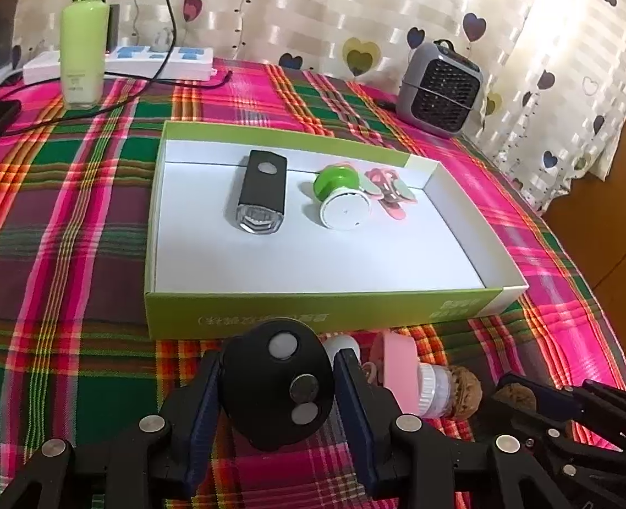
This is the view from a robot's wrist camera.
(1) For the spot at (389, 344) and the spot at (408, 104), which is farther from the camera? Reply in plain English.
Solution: The spot at (408, 104).
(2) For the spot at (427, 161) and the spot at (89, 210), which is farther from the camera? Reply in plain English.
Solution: The spot at (427, 161).
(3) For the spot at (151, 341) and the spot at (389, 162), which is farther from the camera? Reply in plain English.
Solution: The spot at (389, 162).
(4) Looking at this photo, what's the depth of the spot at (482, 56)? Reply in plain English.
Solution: I'd estimate 0.549 m.
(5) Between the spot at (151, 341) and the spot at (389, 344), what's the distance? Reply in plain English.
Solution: Best guess: 0.110 m.
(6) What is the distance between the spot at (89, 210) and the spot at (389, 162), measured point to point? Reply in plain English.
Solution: Straight line: 0.234 m.
